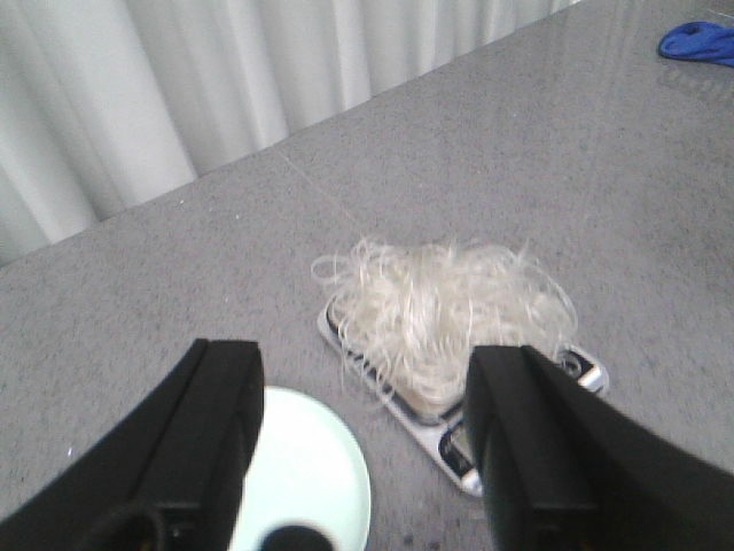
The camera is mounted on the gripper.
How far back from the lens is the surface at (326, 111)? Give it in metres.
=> 0.766 metres.
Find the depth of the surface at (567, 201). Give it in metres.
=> 0.600 metres.
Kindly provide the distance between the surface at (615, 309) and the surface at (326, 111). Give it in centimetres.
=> 45.4 centimetres.
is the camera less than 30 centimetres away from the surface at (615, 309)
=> Nope.
